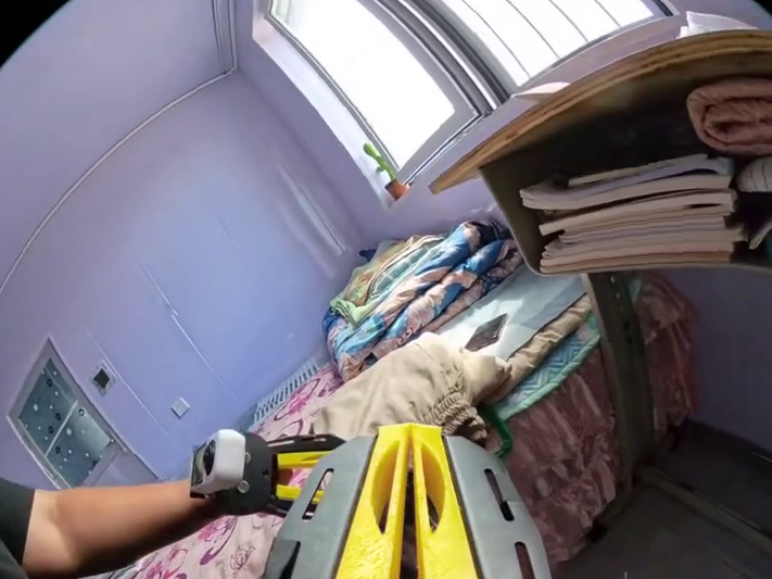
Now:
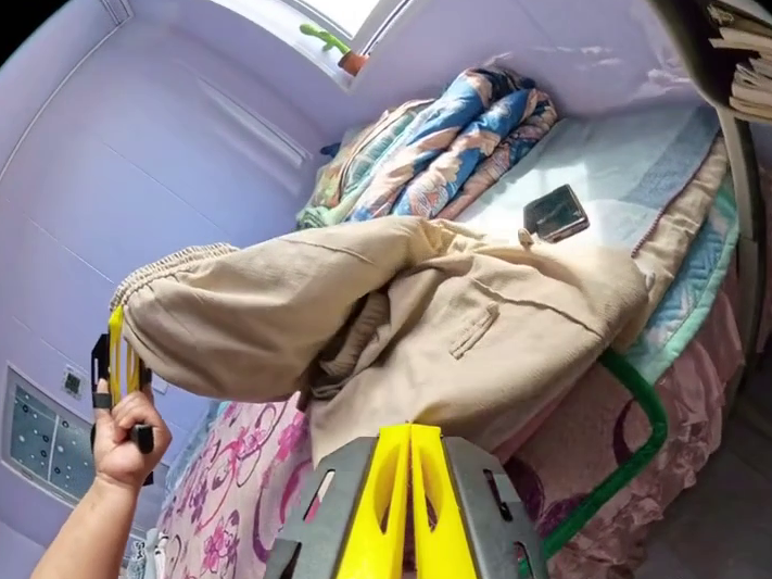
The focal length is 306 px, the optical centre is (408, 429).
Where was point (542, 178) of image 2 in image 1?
[497, 307]
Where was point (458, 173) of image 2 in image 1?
[443, 299]
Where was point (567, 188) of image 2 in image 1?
[505, 315]
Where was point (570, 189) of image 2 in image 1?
[507, 316]
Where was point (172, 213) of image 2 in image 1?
[230, 266]
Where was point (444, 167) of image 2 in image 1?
[435, 295]
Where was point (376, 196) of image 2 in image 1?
[388, 307]
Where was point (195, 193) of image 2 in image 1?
[253, 257]
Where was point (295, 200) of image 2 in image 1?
[330, 283]
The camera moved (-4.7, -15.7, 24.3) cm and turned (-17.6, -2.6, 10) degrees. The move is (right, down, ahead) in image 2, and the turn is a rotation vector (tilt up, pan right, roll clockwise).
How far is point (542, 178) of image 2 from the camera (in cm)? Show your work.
In image 1: (497, 307)
Lens distortion: too large to triangulate
Depth by eye ≈ 41.8 cm
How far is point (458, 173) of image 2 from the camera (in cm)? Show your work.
In image 1: (443, 299)
Lens distortion: too large to triangulate
Depth by eye ≈ 46.5 cm
